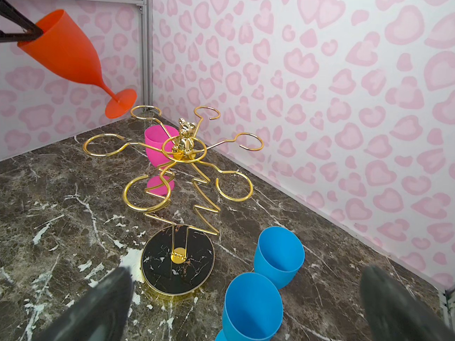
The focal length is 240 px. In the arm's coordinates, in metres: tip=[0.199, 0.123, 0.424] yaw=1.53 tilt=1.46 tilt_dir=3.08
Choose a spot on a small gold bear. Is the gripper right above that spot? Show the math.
Small gold bear: at (184, 138)
Going straight down, the gripper lands: below the picture
Offset right in the picture: about -0.073 m
Offset up in the picture: about 0.243 m
Picture right, in the arm's axes = (cos(yaw), sin(yaw)) = (cos(1.53), sin(1.53)) = (0.041, 0.999)
Picture up, in the arm's axes = (-sin(yaw), cos(yaw)) = (-0.999, 0.041)
Move = offset right * picture right + offset up * picture up = -0.073 * (0.041, 0.999) + 0.243 * (-0.999, 0.041) = (-0.246, -0.063) m
Goal = tip + move = (0.199, 0.123) + (-0.246, -0.063) = (-0.047, 0.060) m
Distance to move = sqrt((-0.246)^2 + (-0.063)^2) = 0.254 m
Lined up (within 0.02 m)? 0.254 >= 0.02, so no
